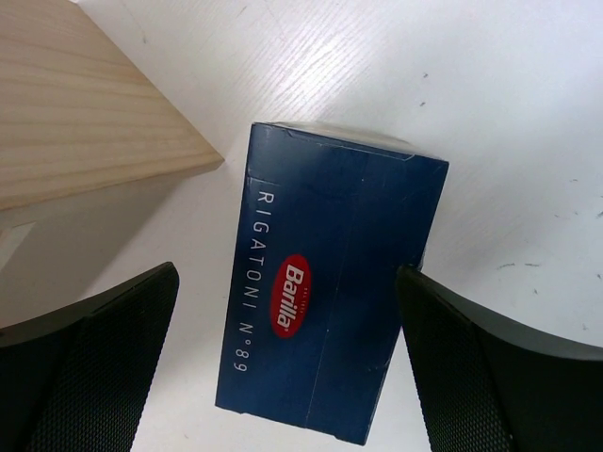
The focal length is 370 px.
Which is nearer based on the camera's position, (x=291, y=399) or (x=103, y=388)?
(x=103, y=388)

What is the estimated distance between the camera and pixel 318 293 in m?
0.15

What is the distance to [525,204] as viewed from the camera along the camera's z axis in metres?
0.31

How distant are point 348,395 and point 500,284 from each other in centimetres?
23.4

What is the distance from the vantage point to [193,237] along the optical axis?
1.247 feet

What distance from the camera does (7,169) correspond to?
145mm

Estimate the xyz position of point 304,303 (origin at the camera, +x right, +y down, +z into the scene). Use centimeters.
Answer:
(0.1, 3.1, 15.7)

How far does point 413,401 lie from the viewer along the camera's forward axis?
1.265 feet

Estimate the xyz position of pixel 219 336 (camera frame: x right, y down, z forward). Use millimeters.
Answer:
(-92, 116, 408)

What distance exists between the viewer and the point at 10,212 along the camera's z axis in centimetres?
14.0

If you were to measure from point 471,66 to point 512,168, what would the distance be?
9.0cm

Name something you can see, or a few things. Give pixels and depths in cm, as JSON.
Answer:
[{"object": "box", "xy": [330, 293], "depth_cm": 15.4}]

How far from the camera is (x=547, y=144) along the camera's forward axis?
0.30m

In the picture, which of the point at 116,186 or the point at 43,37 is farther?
the point at 43,37

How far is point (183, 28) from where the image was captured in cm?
32.6

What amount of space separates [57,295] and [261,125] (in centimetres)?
42.1

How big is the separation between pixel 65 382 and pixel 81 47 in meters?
0.27

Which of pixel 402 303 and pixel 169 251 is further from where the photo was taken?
pixel 169 251
